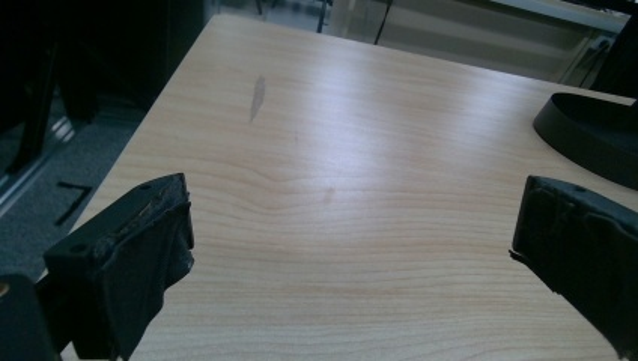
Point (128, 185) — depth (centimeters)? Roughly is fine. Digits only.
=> 17
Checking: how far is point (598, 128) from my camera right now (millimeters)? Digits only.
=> 417
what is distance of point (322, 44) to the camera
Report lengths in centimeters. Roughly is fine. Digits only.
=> 45
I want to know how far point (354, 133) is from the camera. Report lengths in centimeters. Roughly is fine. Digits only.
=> 27
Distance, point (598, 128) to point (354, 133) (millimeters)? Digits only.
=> 363
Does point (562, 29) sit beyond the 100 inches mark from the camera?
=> No.
